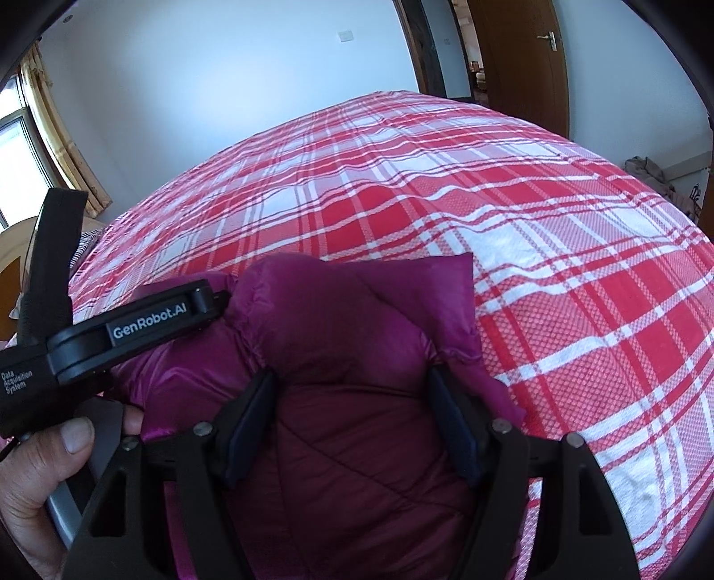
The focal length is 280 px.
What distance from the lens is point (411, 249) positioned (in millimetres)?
176

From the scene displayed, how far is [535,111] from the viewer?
125.5cm

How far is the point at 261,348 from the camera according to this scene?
11.4cm

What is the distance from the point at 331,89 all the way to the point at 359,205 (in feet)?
6.034

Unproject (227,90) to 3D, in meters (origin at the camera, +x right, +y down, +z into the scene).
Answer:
(-0.823, -1.441, 1.297)

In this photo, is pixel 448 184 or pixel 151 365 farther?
pixel 448 184

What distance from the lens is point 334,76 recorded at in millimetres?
1387

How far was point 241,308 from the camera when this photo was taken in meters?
0.121

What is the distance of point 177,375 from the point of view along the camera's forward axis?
0.108m

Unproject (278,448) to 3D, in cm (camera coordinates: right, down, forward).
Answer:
(-2.8, 5.7, 9.4)

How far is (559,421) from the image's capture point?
0.259 feet

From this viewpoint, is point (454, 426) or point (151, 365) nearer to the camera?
point (454, 426)

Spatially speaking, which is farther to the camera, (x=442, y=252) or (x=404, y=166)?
(x=404, y=166)

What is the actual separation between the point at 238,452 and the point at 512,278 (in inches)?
5.84

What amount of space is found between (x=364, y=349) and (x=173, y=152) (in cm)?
220.2

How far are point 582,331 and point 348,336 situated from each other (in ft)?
0.375

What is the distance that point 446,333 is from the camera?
111 mm
